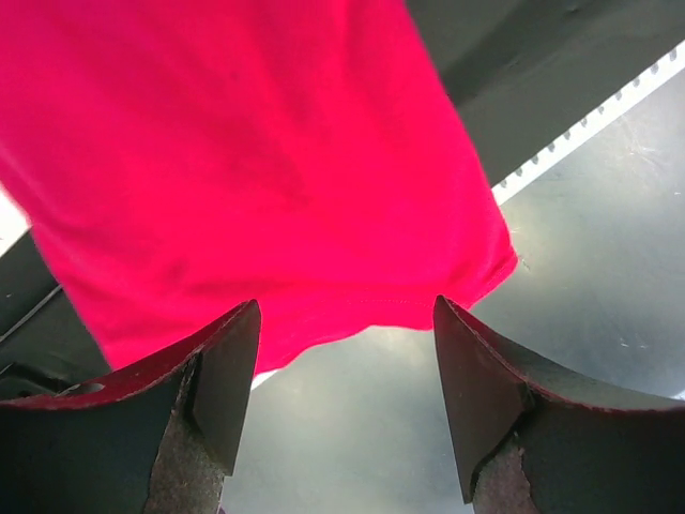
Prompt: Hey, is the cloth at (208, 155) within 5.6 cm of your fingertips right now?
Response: no

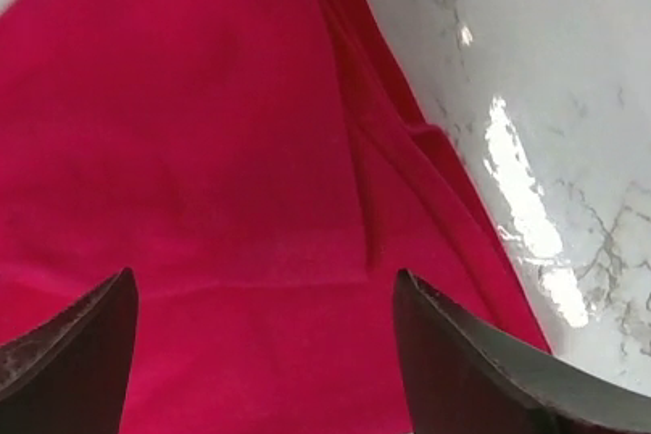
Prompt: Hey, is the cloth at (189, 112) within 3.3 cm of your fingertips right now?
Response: no

